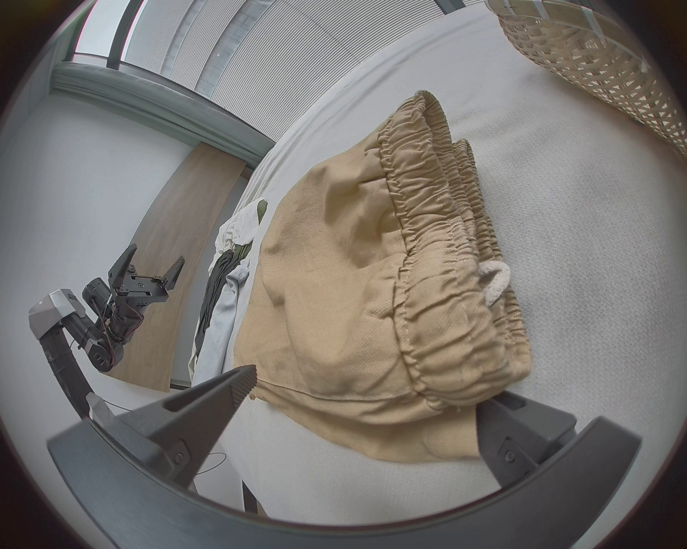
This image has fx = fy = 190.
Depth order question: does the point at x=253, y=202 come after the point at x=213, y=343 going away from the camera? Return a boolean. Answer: True
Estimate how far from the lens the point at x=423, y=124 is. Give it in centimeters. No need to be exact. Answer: 7 cm
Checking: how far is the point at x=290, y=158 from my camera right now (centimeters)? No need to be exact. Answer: 47 cm
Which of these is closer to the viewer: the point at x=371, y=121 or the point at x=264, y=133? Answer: The point at x=371, y=121
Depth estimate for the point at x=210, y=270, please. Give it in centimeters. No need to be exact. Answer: 55 cm
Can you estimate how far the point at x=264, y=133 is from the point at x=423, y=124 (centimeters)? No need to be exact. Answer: 145 cm
